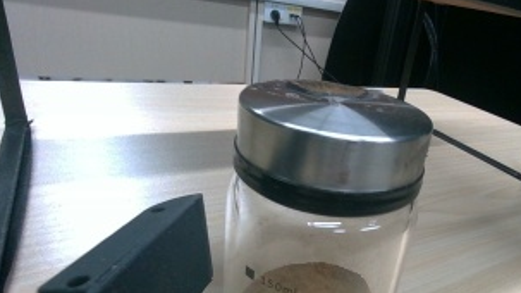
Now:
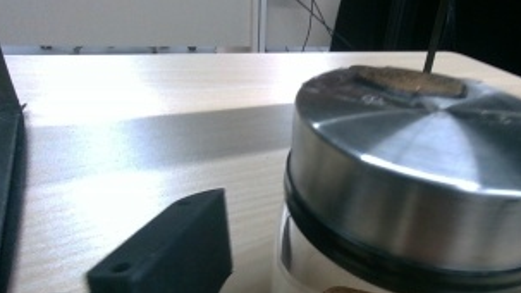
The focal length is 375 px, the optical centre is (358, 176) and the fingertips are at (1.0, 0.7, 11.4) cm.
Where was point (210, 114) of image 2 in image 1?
[197, 134]
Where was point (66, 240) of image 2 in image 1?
[63, 229]
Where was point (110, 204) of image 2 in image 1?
[103, 202]
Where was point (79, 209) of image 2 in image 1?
[76, 205]
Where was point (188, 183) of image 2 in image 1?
[173, 188]
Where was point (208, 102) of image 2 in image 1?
[197, 124]
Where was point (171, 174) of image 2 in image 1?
[158, 181]
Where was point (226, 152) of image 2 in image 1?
[208, 165]
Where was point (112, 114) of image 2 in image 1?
[107, 131]
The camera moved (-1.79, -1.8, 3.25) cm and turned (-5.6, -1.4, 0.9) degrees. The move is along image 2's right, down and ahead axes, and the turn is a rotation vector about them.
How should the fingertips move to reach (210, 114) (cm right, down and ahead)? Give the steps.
Match in image 1: (197, 134)
Lens distortion: small
Corrected for the turn = (197, 134) rotated by (5.6, 1.4, -0.9) degrees = (204, 99)
Shift in y = 99 - 114 = -15 px
Pixels from centre = 99 - 176 = -77 px
Depth = (focal length * move down - pixels from centre * move ahead) / shift = (375 * (-1.8) - (-77) * 3.25) / (-15) = (-675 - (-250.25)) / (-15) = -424.75 / (-15) = 28.3 cm
Right of the camera = (x - centre x) * depth / focal length = (210 - 358) * 28.3 / 375 = -11.2 cm
Down from the camera = (y - centre y) * depth / focal length = (114 - 176) * 28.3 / 375 = -4.7 cm
Offset = (right, down, depth) - fingertips = (-11.2, -4.7, 28.3) - (1.0, 0.7, 11.4) = (-12.2, -5.4, 16.9) cm
Between the fingers? no
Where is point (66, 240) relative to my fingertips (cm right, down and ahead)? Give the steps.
Match in image 1: (63, 229)
Lens distortion: small
Corrected for the turn = (63, 229) rotated by (5.6, 1.4, -0.9) degrees = (81, 196)
Shift in y = 196 - 240 = -44 px
Pixels from centre = 196 - 176 = 20 px
Depth = (focal length * move down - pixels from centre * move ahead) / shift = (375 * (-1.8) - 20 * 3.25) / (-44) = (-675 - 65) / (-44) = -740 / (-44) = 16.8 cm
Right of the camera = (x - centre x) * depth / focal length = (66 - 358) * 16.8 / 375 = -13.1 cm
Down from the camera = (y - centre y) * depth / focal length = (240 - 176) * 16.8 / 375 = 2.9 cm
Offset = (right, down, depth) - fingertips = (-13.1, 2.9, 16.8) - (1.0, 0.7, 11.4) = (-14.1, 2.2, 5.4) cm
Between the fingers? no
